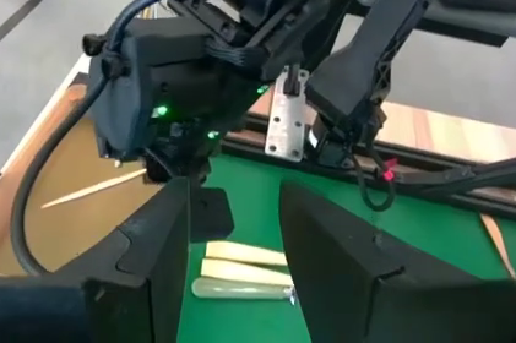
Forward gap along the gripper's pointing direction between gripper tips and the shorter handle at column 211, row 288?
About 23.6 centimeters
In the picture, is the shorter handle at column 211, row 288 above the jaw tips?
No
